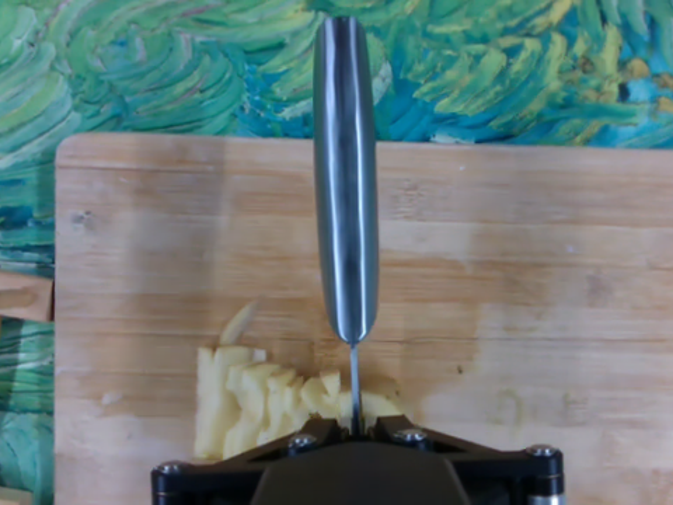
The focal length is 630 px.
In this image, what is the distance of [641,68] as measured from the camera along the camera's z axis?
335 mm

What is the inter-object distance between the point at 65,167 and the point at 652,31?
311 mm

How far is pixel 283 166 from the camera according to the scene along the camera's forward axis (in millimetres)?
316

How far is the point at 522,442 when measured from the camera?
1.054 ft

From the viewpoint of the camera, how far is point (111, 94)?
32.8cm

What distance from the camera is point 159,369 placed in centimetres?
31.7

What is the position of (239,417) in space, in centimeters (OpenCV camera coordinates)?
(-4.7, 8.0, 30.8)

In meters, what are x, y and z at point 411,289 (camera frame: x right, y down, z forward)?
(0.038, 0.019, 0.319)

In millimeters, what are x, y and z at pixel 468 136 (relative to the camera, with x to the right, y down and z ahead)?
(70, -61, 331)

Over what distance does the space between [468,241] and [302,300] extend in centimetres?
9.0

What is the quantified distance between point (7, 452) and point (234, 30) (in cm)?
24.6

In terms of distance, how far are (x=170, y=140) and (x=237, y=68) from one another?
0.169ft

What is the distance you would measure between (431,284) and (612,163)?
0.365ft

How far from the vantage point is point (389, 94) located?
1.081ft

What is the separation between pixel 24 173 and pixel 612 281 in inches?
11.96

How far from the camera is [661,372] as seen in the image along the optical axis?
1.053 feet

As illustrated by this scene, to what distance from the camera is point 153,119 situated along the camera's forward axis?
0.328 metres

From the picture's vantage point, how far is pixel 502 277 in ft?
1.048
